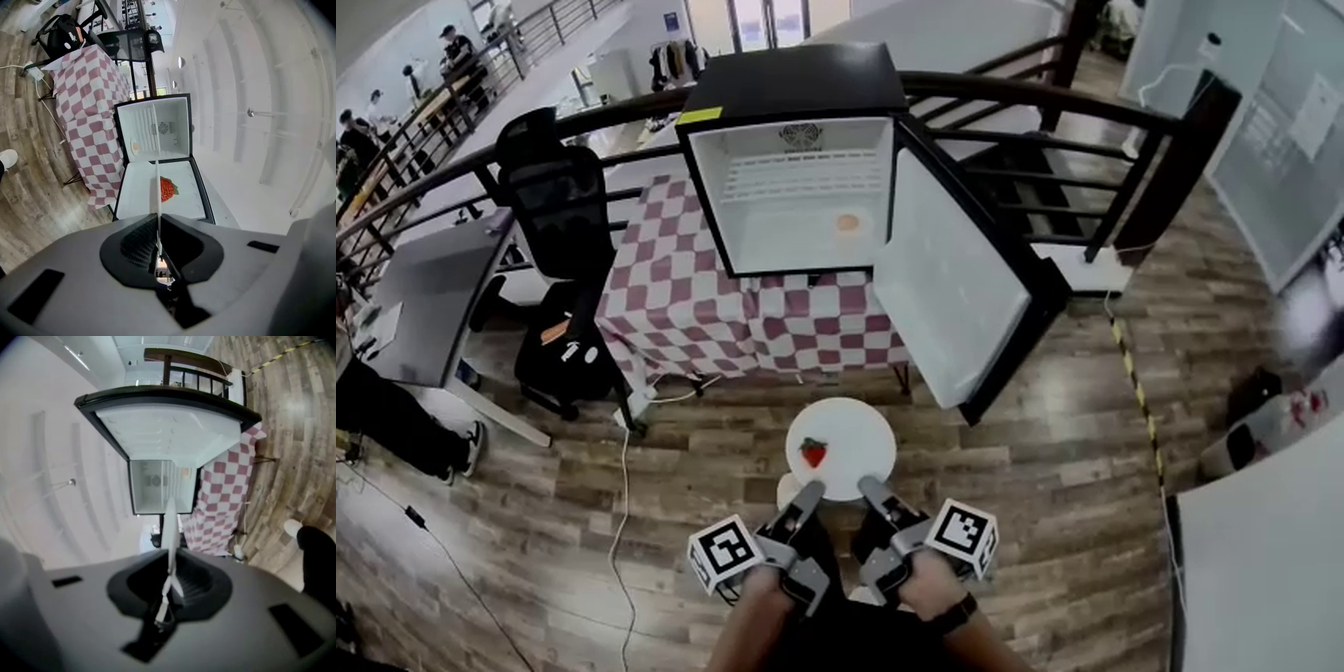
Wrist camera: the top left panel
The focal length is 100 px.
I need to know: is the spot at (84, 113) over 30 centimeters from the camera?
Yes.
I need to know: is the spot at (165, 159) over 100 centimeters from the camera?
No.
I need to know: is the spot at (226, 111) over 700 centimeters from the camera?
No.
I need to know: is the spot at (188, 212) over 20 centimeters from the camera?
Yes.
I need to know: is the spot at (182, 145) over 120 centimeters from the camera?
No.
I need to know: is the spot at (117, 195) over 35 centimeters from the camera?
Yes.
